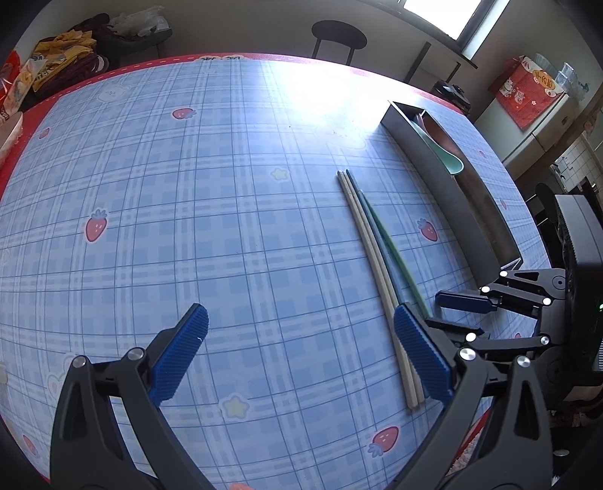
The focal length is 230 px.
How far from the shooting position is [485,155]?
1.357 feet

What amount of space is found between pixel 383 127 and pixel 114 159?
350 mm

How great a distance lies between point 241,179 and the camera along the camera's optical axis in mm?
194

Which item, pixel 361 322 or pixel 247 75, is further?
pixel 247 75

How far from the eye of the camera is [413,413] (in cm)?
13.8

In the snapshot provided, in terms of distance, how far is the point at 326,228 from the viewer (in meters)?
0.194

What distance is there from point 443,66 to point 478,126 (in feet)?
2.108

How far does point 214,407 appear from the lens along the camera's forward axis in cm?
11.4

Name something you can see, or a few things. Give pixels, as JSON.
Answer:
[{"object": "black stool", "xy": [339, 38]}]

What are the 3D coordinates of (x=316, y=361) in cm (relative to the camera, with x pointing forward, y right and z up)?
(14.5, 1.0, -8.2)

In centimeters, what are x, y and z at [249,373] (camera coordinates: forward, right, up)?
(13.1, -3.4, -8.5)

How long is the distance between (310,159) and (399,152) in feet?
0.458

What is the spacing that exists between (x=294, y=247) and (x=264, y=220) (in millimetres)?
32

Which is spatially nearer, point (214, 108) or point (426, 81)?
point (214, 108)

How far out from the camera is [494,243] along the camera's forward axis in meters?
0.249

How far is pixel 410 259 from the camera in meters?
0.204

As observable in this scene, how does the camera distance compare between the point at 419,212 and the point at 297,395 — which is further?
the point at 419,212

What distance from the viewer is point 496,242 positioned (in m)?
0.244
